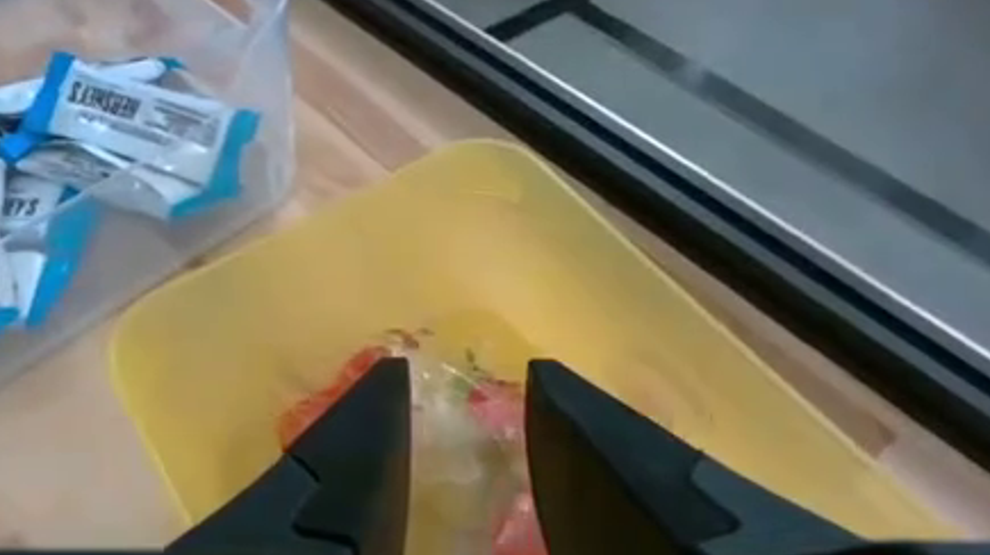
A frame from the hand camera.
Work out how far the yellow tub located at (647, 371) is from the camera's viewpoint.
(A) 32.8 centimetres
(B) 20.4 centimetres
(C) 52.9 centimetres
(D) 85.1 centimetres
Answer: B
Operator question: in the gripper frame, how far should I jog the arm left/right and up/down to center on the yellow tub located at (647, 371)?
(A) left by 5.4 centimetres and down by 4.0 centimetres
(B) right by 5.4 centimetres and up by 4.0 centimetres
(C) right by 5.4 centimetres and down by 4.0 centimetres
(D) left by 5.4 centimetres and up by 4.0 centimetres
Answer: C
